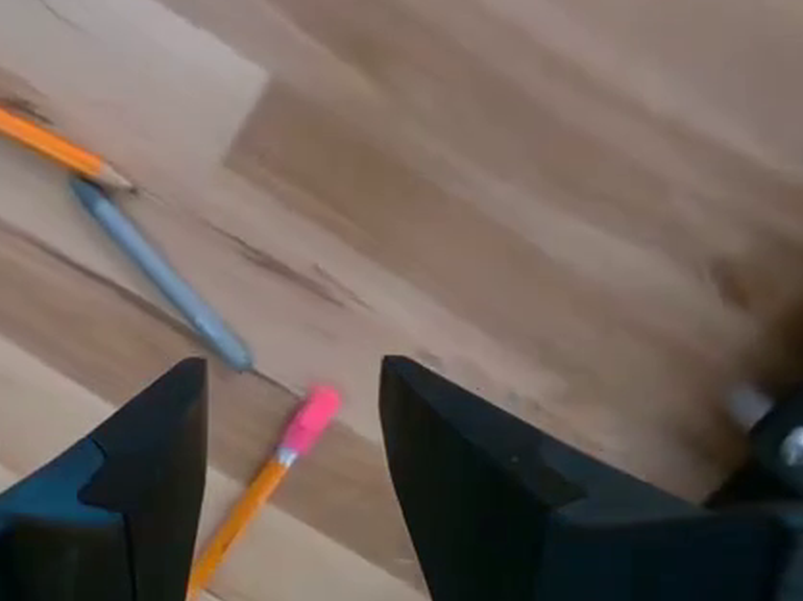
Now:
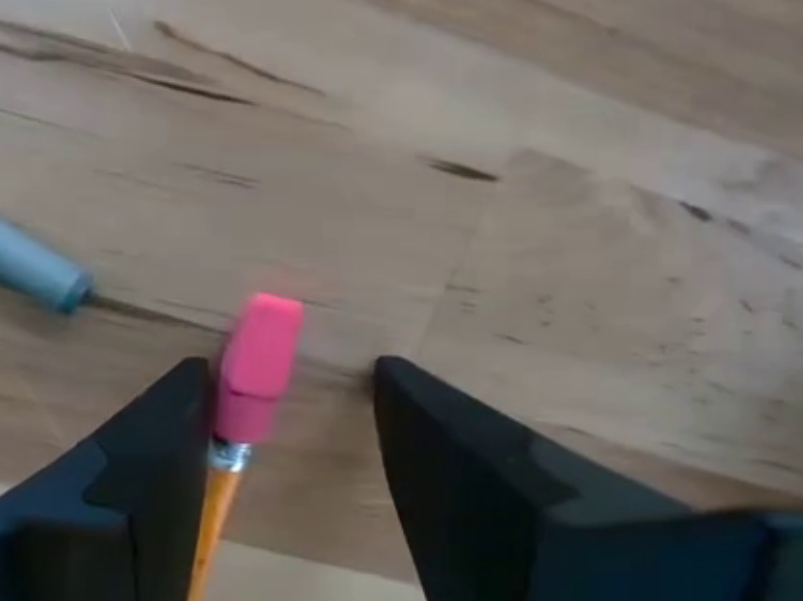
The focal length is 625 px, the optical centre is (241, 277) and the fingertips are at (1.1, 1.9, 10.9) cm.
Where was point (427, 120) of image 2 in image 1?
[417, 332]
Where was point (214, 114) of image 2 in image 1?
[325, 306]
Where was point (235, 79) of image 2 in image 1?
[339, 294]
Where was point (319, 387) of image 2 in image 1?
[341, 437]
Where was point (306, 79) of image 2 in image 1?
[365, 300]
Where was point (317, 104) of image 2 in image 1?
[370, 313]
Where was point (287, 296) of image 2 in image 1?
[334, 390]
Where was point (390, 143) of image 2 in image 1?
[400, 337]
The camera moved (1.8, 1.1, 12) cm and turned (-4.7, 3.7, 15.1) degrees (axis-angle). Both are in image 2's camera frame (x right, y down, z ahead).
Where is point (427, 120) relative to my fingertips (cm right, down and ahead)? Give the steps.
Match in image 1: (417, 332)
Lens distortion: small
Without the rotation = (417, 332) rotated by (4.7, -3.7, -15.1) degrees = (376, 239)
Disparity in y = 239 - 120 = 119 px
Pixels from centre = 239 - 277 = -38 px
Depth = (focal length * move down - pixels from centre * move ahead) / disparity = (625 * 1.1 - (-38) * 12) / 119 = (687.5 - (-456)) / 119 = 1143.5 / 119 = 9.6 cm
Right of the camera = (x - centre x) * depth / focal length = (427 - 241) * 9.6 / 625 = 2.9 cm
Down from the camera = (y - centre y) * depth / focal length = (120 - 277) * 9.6 / 625 = -2.4 cm
From the fingertips = (right, down, depth) - fingertips = (2.9, -2.4, 9.6) - (1.1, 1.9, 10.9) = (1.8, -4.3, -1.3) cm
Would closing now pinch that exact spot? no
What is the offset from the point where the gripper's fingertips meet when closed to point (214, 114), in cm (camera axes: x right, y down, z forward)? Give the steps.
Match in image 1: (325, 306)
Lens distortion: small
Without the rotation = (325, 306) rotated by (4.7, -3.7, -15.1) degrees = (283, 238)
Disparity in y = 238 - 114 = 124 px
Pixels from centre = 238 - 277 = -39 px
Depth = (focal length * move down - pixels from centre * move ahead) / disparity = (625 * 1.1 - (-39) * 12) / 124 = (687.5 - (-468)) / 124 = 1155.5 / 124 = 9.3 cm
Right of the camera = (x - centre x) * depth / focal length = (214 - 241) * 9.3 / 625 = -0.4 cm
Down from the camera = (y - centre y) * depth / focal length = (114 - 277) * 9.3 / 625 = -2.4 cm
From the fingertips = (right, down, depth) - fingertips = (-0.4, -2.4, 9.3) - (1.1, 1.9, 10.9) = (-1.5, -4.3, -1.6) cm
Would closing now pinch that exact spot? no
